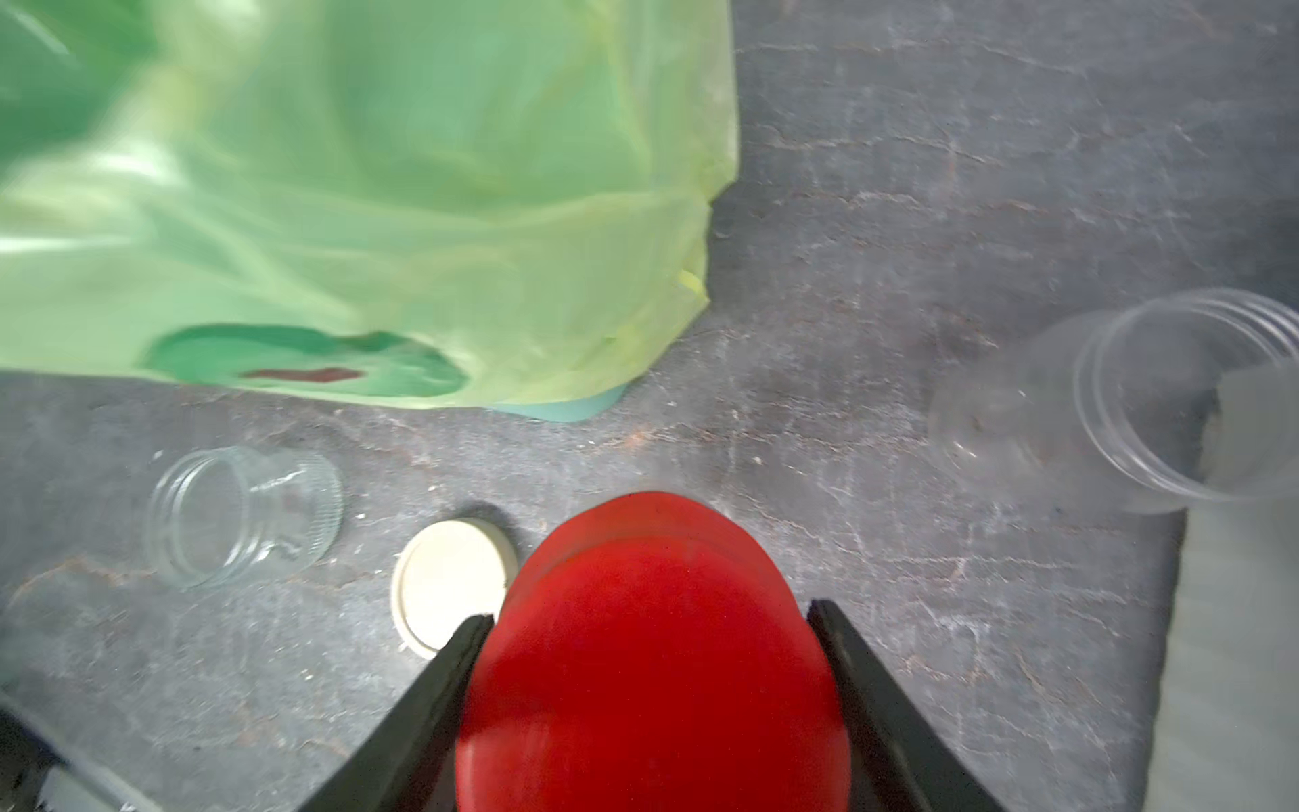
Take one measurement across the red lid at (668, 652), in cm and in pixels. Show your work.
True size ≈ 5.7 cm
Opposite edges: (482, 652), (822, 652)
Size in the image = 822 − 482 = 340 px
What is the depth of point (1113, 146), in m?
0.277
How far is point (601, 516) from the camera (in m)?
0.087
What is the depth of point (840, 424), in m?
0.278
